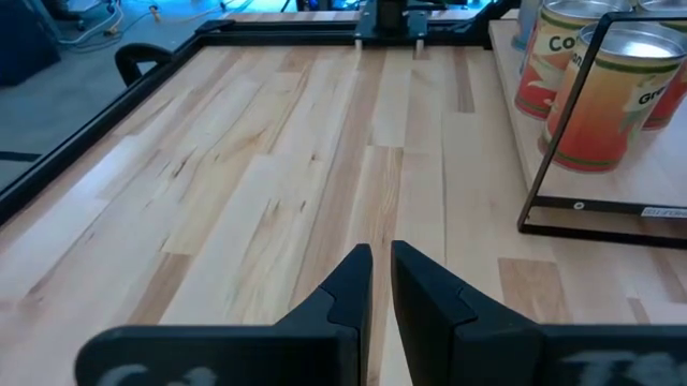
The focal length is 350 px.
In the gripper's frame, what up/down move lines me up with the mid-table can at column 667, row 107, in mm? 24 millimetres up
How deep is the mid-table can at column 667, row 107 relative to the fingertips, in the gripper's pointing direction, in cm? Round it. about 23 centimetres
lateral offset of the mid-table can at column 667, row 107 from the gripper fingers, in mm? 279 millimetres right
